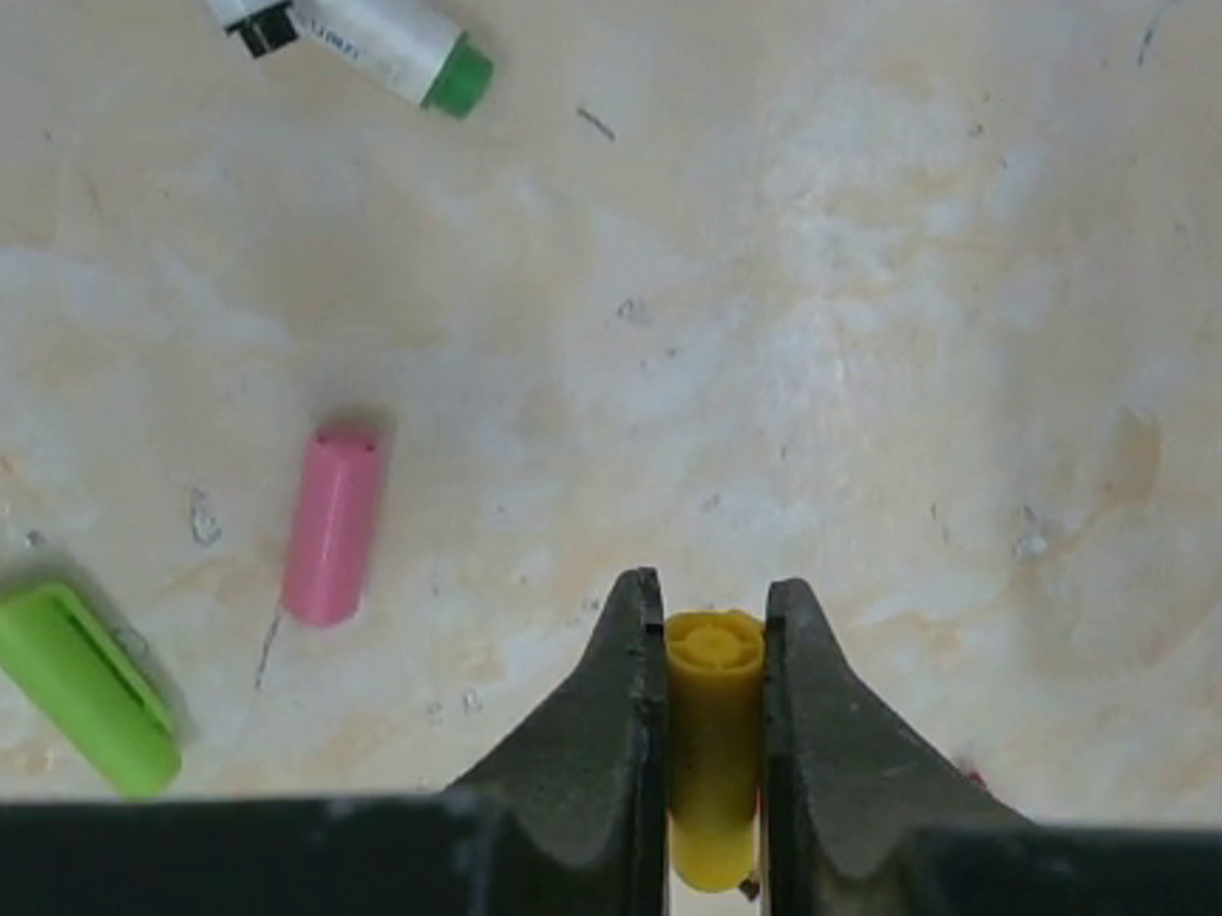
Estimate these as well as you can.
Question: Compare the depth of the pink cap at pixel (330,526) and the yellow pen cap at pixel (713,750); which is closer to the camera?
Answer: The yellow pen cap.

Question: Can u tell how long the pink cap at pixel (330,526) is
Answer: 3.5 centimetres.

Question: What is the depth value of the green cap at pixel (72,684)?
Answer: 17.6 centimetres.

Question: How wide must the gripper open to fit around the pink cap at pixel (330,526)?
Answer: 1.3 centimetres.

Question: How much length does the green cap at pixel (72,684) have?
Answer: 4.2 centimetres.

